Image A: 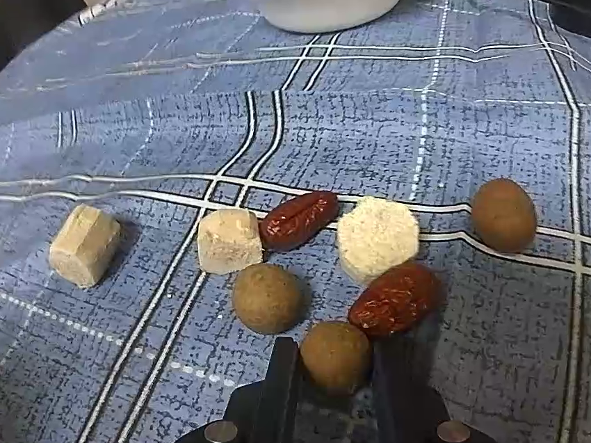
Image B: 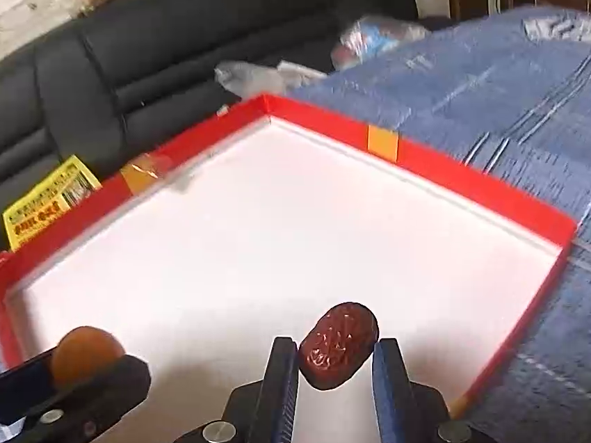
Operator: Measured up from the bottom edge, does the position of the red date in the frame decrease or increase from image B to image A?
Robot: Increase
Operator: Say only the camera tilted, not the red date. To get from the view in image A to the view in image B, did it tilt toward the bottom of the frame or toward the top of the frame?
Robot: Toward the top of the frame
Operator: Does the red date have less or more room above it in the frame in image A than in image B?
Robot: Less
